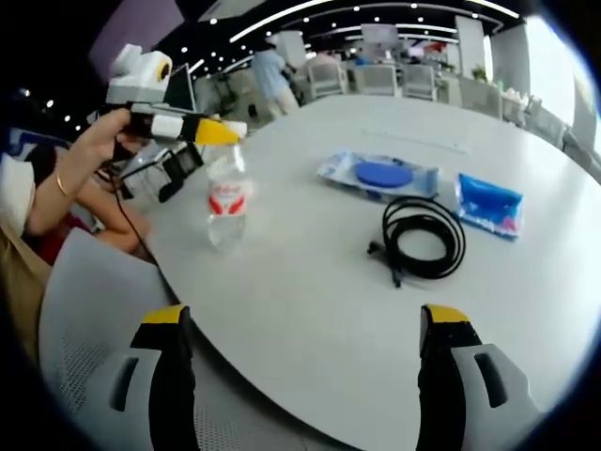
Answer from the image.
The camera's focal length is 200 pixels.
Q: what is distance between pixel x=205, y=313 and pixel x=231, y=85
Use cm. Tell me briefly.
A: 535.1 centimeters
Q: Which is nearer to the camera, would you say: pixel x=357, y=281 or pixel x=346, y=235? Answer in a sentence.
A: Pixel x=357, y=281 sits closer.
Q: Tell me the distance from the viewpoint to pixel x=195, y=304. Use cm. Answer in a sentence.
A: It's 22.7 centimeters away.
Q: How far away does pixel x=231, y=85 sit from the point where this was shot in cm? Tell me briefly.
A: 388.8 centimeters, roughly.
